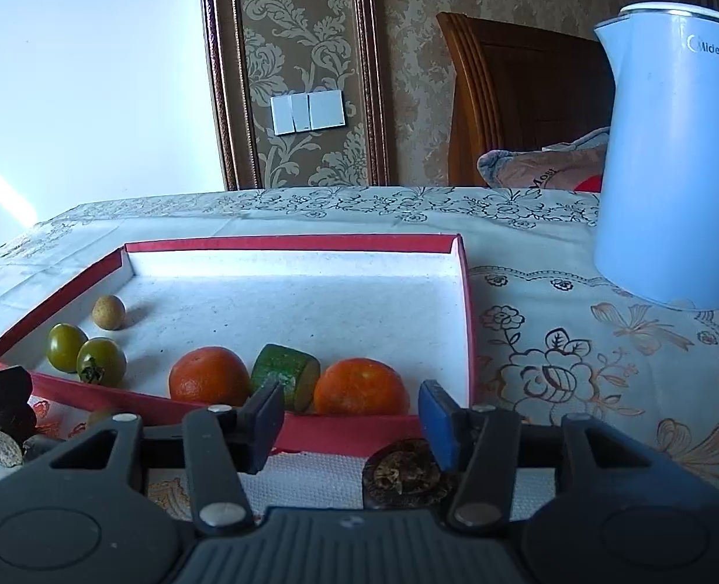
Seen from the camera, the point at <154, 204> lies at a depth of six hundred sixty-four millimetres.
The scene depth at the point at <307, 221> is four hundred eighty-eight millimetres.
The actual distance between the point at <114, 152> and the point at <307, 221> is close to six hundred fifty-seven millimetres.
The point at <321, 271> has a depth from the camera of three hundred fifty-six millimetres.
